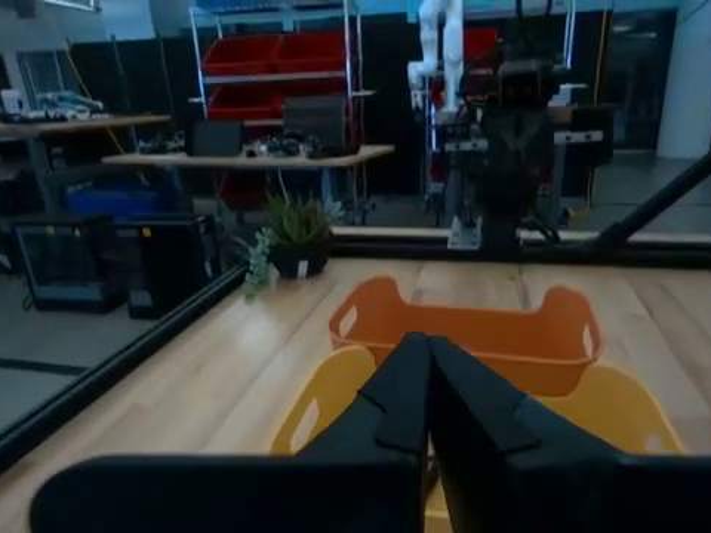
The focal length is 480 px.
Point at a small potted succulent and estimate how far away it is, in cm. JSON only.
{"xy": [292, 239], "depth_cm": 66.4}
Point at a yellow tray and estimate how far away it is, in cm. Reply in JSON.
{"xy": [611, 406], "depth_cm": 29.4}
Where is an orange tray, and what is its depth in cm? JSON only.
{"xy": [535, 345], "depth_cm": 45.9}
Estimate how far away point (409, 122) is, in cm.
360.0
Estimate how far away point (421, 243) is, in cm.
78.1
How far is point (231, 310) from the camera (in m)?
0.608
